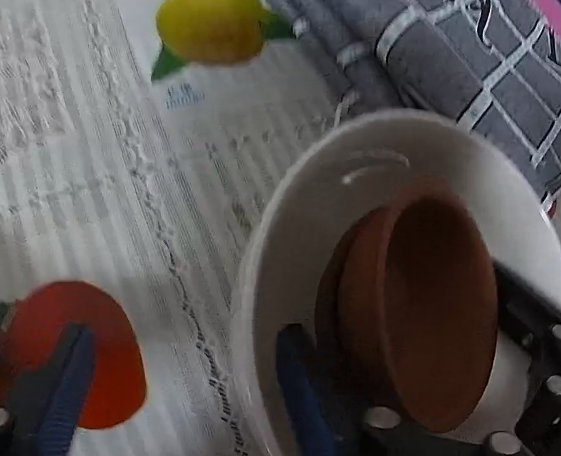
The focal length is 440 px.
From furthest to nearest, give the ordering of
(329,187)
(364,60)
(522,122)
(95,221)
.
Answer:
(522,122) → (364,60) → (95,221) → (329,187)

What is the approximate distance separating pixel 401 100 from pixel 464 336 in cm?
9.4

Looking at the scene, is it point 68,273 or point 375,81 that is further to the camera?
point 375,81

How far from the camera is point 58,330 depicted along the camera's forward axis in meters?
0.128

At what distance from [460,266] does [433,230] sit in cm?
1.5

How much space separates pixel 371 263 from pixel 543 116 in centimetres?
17.4

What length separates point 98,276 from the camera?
0.138 m

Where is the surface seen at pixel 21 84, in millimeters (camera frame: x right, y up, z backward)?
(-103, 60, -149)

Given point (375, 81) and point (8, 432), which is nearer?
point (8, 432)

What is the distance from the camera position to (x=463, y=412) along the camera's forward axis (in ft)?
0.365

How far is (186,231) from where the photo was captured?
0.153m

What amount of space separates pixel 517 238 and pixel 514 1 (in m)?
0.181

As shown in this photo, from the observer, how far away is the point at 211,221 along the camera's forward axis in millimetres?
157

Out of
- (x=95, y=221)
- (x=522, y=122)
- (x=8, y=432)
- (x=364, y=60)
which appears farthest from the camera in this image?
(x=522, y=122)

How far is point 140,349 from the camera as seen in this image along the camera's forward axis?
13.5 centimetres

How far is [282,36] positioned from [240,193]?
3.46 inches

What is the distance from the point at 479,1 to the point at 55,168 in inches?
9.56

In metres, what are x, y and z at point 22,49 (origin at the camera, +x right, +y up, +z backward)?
(-0.108, 0.079, -0.153)

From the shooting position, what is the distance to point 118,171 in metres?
0.152

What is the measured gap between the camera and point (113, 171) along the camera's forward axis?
0.151 m

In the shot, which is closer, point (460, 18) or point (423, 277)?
point (423, 277)

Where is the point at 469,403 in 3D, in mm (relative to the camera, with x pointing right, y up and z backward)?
(58, -50, -113)

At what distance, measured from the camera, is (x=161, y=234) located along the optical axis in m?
0.150
